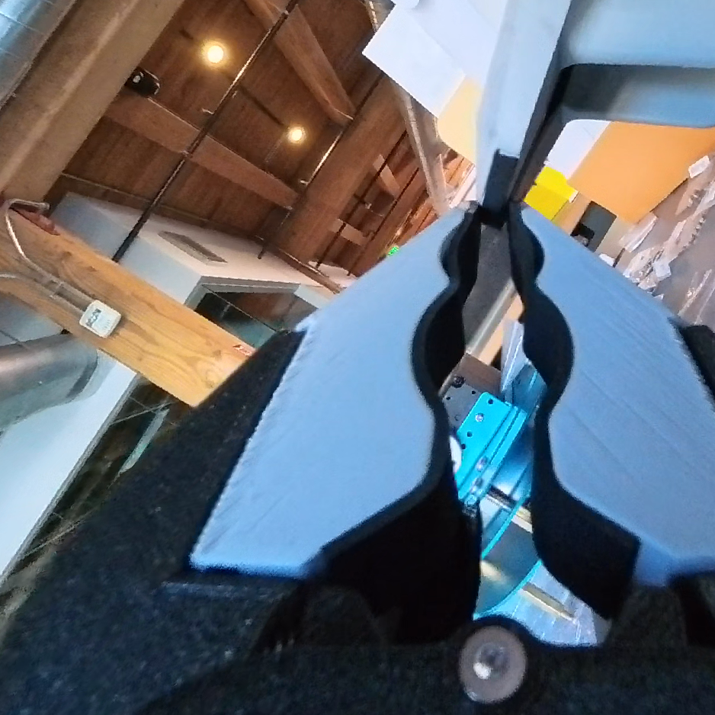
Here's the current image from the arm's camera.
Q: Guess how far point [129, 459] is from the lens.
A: 564.9 cm
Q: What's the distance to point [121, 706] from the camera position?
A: 6.4 cm
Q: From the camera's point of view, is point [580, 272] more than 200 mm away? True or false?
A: false
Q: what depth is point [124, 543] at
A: 7.6 cm
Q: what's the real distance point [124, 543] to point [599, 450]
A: 5.3 cm
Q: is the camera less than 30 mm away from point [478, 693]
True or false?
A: false
